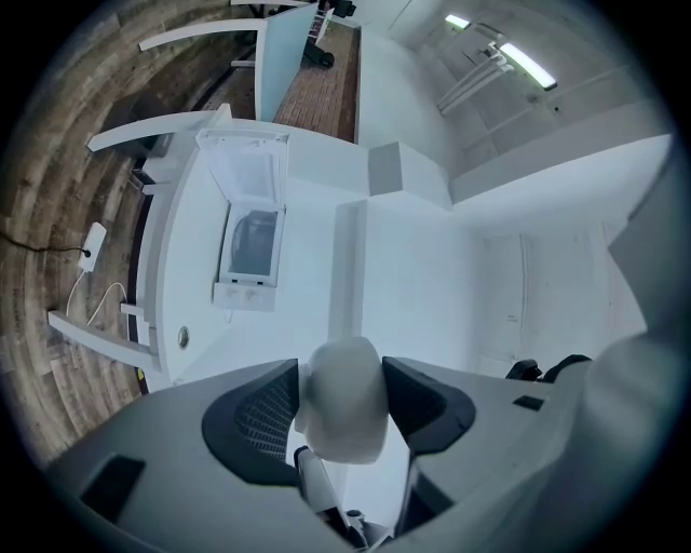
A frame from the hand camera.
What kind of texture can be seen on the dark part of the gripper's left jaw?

A fine grid or mesh

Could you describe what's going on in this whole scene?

A gripper is holding a pale, rounded object in a mostly white room. A white microwave-like appliance sits on a white surface, and a power strip with cords lies on the brown plank floor. Bright lights shine from the ceiling.

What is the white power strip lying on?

The floor

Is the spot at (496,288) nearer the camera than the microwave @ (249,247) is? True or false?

False

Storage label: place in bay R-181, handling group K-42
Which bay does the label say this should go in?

It should go in bay R-181.

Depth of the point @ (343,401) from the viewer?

That's 82 mm.

